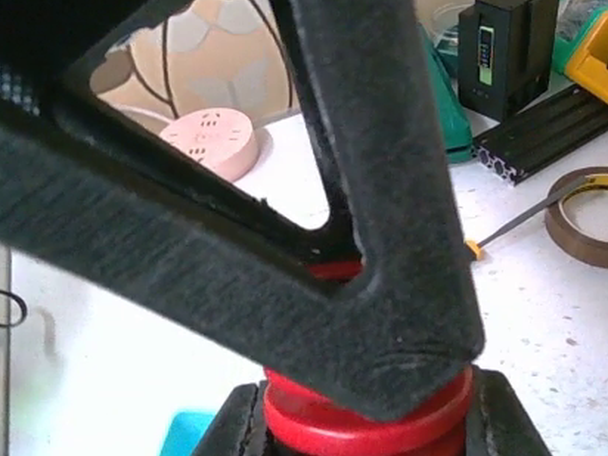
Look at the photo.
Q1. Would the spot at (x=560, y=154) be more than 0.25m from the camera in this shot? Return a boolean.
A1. True

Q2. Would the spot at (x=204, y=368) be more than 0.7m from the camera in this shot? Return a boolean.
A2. False

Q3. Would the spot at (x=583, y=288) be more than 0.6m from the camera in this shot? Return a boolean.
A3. False

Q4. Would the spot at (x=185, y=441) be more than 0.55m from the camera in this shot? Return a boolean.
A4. False

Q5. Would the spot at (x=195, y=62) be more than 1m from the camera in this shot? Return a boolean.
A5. False

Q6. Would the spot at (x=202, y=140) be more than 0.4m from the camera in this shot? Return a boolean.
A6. True

